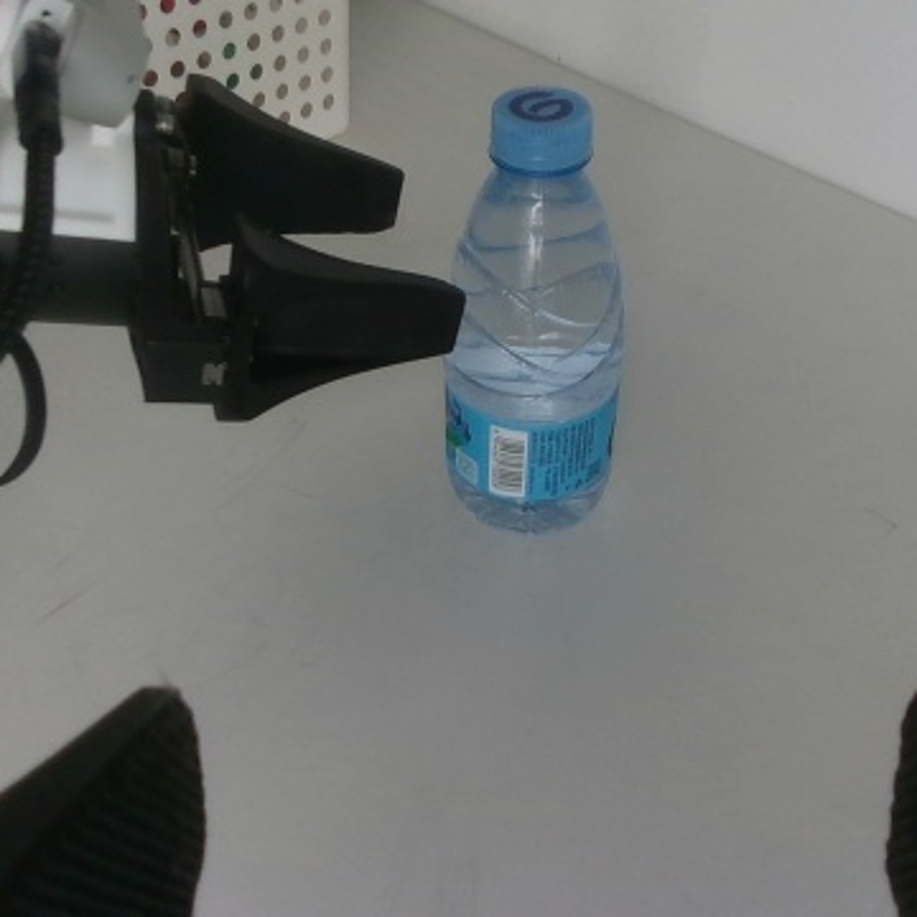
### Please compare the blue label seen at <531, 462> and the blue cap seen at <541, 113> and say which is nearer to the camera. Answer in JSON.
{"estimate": "blue cap"}

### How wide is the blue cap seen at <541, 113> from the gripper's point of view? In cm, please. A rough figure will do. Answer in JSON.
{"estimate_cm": 3}

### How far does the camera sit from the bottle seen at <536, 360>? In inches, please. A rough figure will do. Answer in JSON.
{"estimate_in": 16}

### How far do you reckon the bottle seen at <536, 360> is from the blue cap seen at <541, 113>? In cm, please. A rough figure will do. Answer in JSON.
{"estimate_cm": 8}

